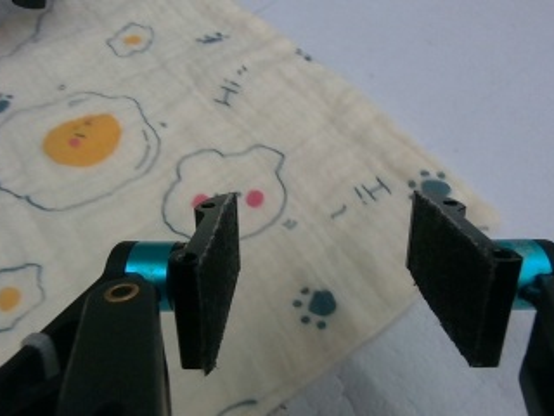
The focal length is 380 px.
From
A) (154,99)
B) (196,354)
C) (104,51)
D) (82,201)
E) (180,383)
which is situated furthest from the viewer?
(104,51)

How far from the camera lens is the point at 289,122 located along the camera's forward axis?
177mm

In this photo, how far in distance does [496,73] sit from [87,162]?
0.200 m

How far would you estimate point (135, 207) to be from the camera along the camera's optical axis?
0.165 m

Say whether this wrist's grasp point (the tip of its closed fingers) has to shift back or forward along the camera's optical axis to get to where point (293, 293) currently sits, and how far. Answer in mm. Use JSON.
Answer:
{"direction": "forward", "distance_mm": 25}

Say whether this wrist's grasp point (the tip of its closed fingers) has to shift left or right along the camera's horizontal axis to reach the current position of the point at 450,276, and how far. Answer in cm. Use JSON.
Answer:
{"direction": "right", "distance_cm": 2.7}

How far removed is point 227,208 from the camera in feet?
0.324

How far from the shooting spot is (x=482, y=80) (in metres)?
0.176

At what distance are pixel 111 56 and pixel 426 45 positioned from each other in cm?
17.6

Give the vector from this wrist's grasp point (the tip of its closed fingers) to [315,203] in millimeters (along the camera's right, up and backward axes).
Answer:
(5, 8, -42)

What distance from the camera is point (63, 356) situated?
6.5 cm

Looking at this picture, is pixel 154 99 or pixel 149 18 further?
pixel 149 18

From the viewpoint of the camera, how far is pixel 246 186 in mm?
163

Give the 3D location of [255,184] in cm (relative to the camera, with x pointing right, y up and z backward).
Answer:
(-0.9, 1.0, -16.3)

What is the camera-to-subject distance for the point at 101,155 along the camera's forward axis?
0.596ft

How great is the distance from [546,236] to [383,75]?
0.335 feet

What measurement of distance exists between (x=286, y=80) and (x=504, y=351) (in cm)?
14.9

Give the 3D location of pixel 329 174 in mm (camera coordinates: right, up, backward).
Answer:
(23, 14, -161)

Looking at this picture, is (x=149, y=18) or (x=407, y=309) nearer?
(x=407, y=309)

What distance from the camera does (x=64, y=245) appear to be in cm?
16.0

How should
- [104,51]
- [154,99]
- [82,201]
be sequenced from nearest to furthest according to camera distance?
[82,201], [154,99], [104,51]

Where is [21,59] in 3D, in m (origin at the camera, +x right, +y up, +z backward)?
(-0.154, 0.089, -0.229)

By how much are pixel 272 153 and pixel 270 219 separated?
0.033 m

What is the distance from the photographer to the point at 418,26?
200 millimetres

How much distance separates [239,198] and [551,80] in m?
0.154

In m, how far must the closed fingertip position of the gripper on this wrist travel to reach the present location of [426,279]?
0.034

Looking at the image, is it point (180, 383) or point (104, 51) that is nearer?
point (180, 383)
